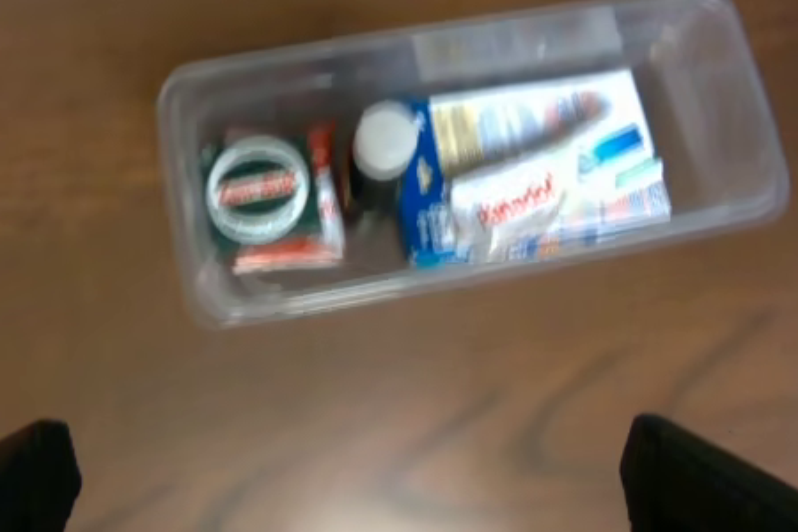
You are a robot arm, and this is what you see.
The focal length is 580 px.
### Compared with the small white-capped bottle located at (383, 142), is the container located at (704, 29) the object that calls for a narrower grip from the robot hand?
No.

### If claim one is that the small white-capped bottle located at (383, 142) is narrower than the container located at (704, 29) and claim two is that the small white-capped bottle located at (383, 142) is wider than the container located at (704, 29), which is mistaken, claim one or claim two?
Claim two.

